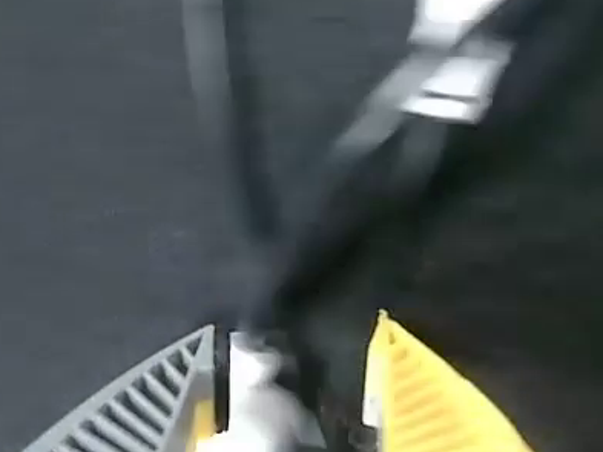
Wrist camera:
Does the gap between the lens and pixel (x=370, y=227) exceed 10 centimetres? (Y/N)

Y

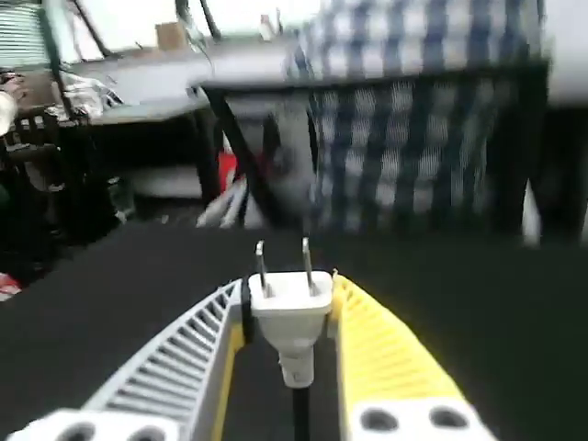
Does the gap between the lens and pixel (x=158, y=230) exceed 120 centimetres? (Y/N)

N

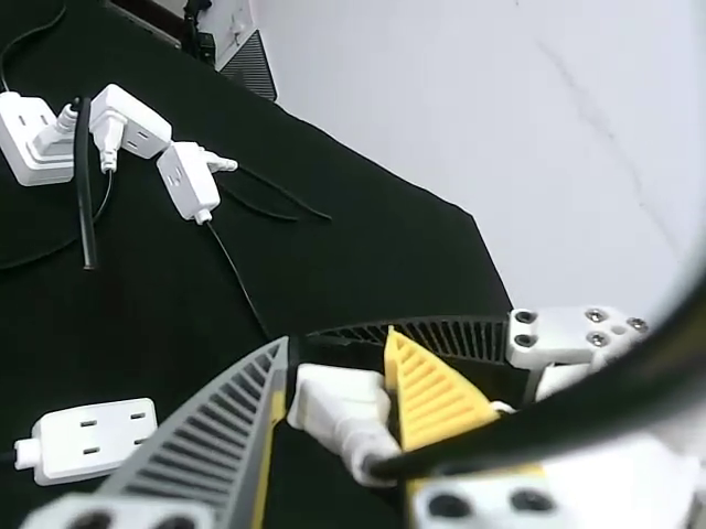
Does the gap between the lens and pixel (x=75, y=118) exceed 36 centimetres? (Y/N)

N

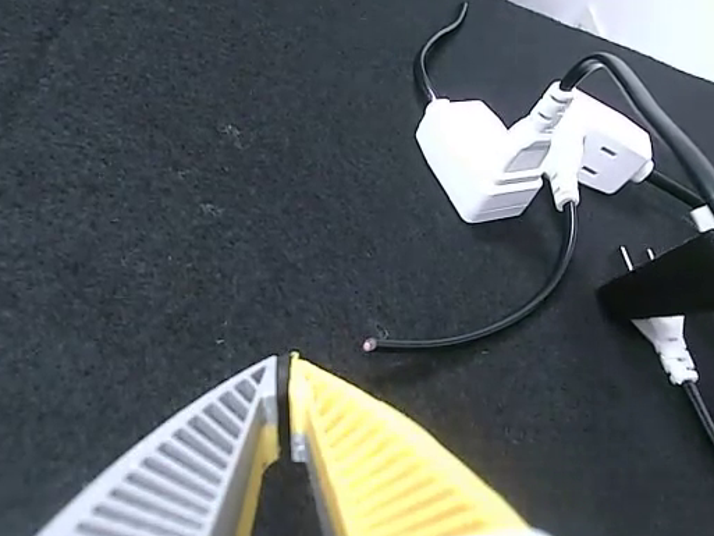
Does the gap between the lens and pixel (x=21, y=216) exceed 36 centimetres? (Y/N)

N

